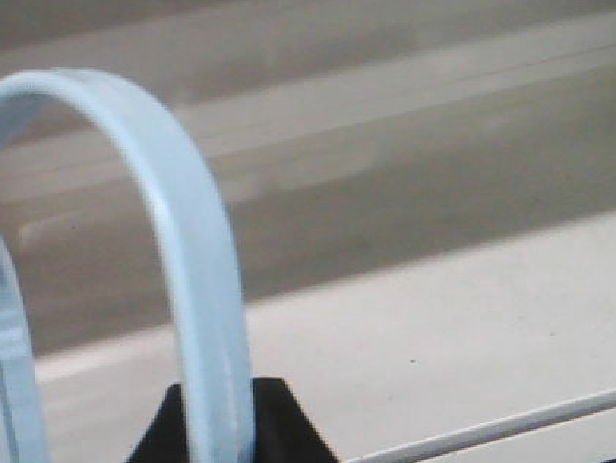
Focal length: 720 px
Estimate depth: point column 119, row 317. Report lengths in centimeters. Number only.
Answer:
46.9
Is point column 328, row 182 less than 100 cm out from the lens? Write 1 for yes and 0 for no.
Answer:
1
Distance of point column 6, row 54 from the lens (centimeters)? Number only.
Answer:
55.5
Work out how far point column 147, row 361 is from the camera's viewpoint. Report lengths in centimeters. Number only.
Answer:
43.1
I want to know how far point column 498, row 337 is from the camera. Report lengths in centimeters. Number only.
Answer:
43.0
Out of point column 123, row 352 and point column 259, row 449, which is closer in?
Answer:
point column 259, row 449
